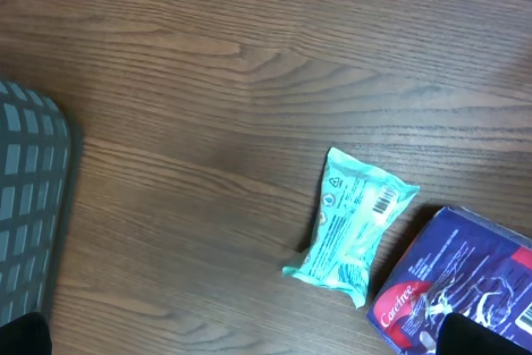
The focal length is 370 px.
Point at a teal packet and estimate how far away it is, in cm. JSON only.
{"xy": [351, 229], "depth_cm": 33.0}
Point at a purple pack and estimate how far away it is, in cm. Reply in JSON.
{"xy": [490, 299], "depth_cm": 24.9}
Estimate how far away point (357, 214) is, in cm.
32.8
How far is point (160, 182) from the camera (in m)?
0.39
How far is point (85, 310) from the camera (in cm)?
42.3
